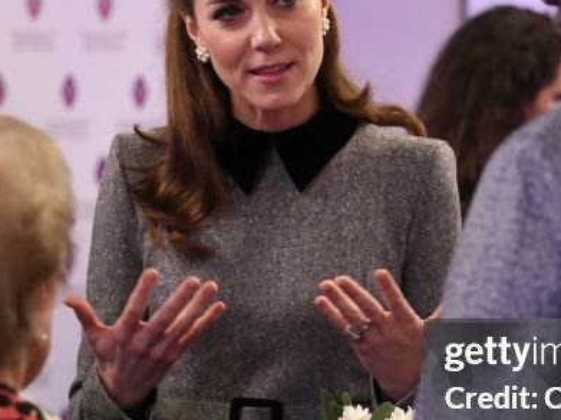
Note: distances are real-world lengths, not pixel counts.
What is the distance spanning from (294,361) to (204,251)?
9.3 inches

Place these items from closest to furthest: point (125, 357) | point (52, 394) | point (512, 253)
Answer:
point (512, 253) < point (125, 357) < point (52, 394)

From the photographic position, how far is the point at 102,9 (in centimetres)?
649

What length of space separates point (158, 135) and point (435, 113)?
1.80 meters

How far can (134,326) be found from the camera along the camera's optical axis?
2183 mm

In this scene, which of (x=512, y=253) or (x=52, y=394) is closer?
(x=512, y=253)

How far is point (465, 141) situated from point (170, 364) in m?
2.10

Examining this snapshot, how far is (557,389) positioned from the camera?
1.27 metres

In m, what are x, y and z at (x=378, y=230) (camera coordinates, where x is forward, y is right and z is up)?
(2.50, 0.16, -0.03)

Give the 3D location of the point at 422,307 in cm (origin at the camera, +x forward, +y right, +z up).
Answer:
(248, 24, -16)

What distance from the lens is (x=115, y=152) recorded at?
2.60 metres

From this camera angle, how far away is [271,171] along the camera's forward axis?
255 cm

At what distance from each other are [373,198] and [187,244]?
1.06 feet

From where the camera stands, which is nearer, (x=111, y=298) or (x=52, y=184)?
(x=52, y=184)

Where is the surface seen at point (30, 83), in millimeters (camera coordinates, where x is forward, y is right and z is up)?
(6469, -1076, 544)

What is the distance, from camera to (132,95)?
6535mm

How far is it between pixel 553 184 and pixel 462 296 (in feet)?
0.41

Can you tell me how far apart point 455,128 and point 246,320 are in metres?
1.92

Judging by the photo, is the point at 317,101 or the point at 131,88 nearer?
the point at 317,101

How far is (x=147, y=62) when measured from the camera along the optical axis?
21.4 ft

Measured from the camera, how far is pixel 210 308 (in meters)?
2.16

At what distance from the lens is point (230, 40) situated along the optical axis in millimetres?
2465

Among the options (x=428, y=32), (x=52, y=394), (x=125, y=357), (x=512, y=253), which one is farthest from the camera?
(x=428, y=32)
